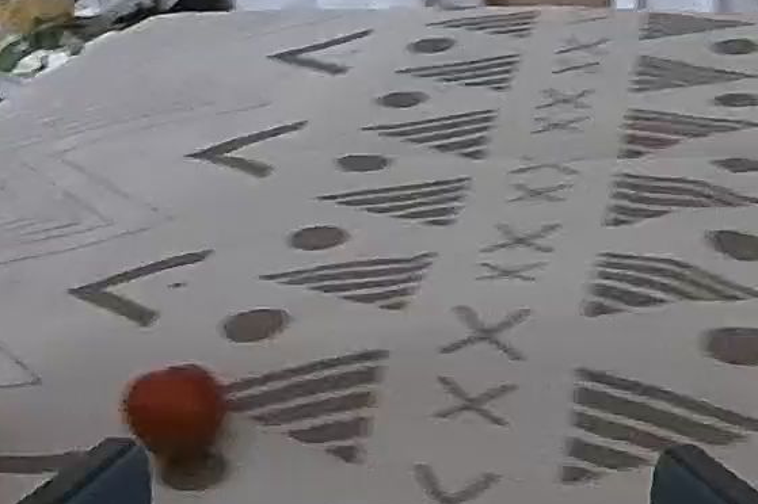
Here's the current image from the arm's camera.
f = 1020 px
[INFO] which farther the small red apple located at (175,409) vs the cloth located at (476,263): the cloth
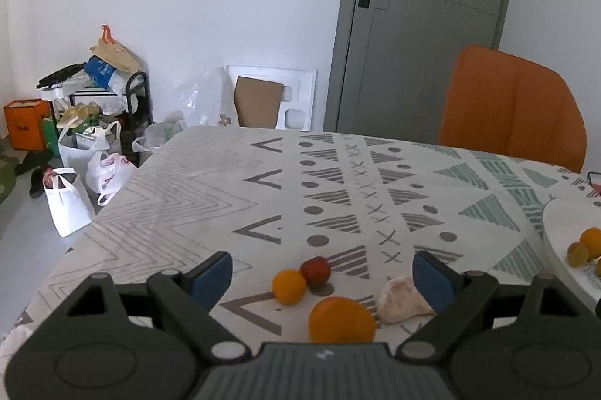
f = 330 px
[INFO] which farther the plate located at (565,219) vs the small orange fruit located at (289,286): the plate
